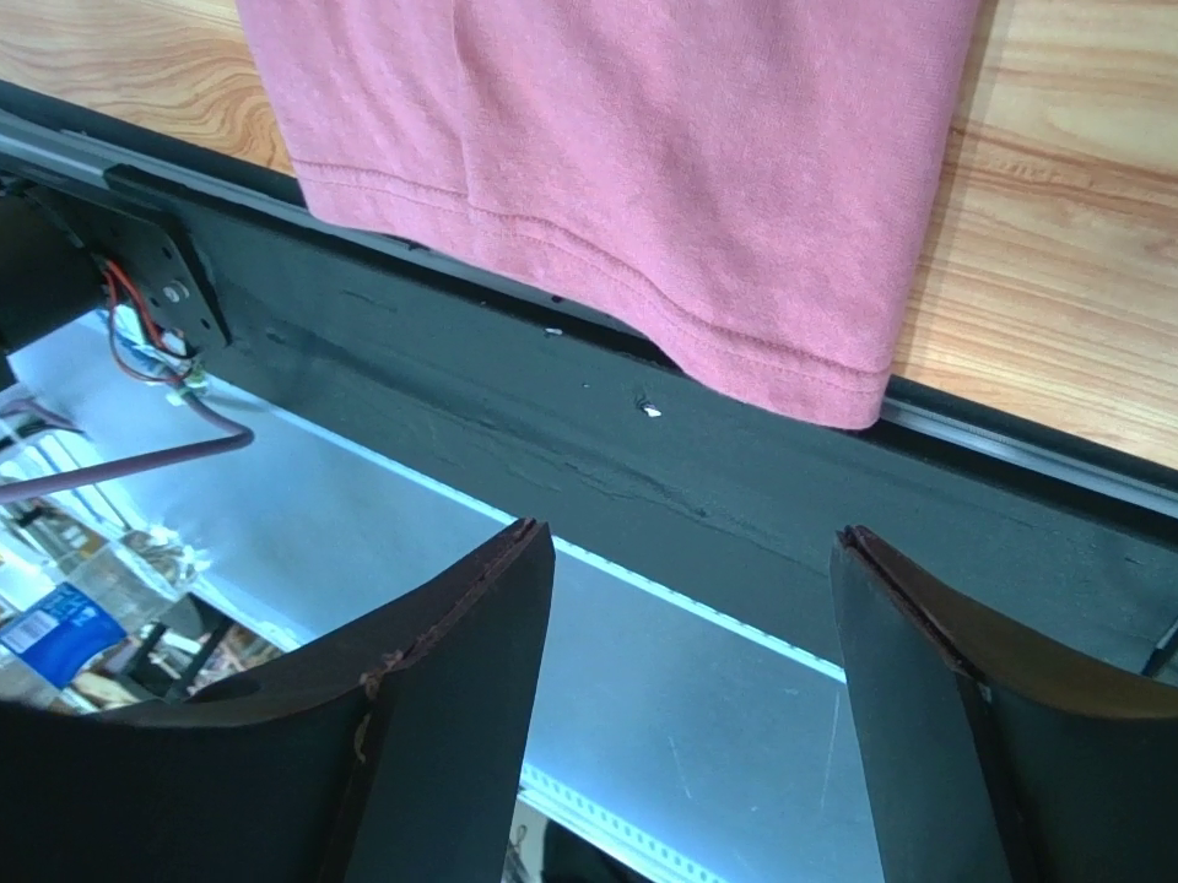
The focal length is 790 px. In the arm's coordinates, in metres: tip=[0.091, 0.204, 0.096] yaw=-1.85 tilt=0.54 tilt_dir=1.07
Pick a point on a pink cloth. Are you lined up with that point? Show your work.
Pink cloth: at (665, 155)
Going straight down, the gripper lands at: (839, 327)
Offset right in the picture ≈ -0.050 m
Offset up in the picture ≈ 0.033 m
Picture right, in the arm's axes = (cos(yaw), sin(yaw)) = (cos(-1.85), sin(-1.85)) = (-0.276, -0.961)
Picture up, in the arm's axes = (-sin(yaw), cos(yaw)) = (0.961, -0.276)
Move = offset right · picture right + offset up · picture up = -0.050 · (-0.276, -0.961) + 0.033 · (0.961, -0.276) = (0.046, 0.039) m
New position = tip + move = (0.091, 0.204) + (0.046, 0.039) = (0.137, 0.243) m
Distance to move = √(0.046² + 0.039²) = 0.060 m
Lined up (within 0.02 m)? 0.060 ≥ 0.02, so no
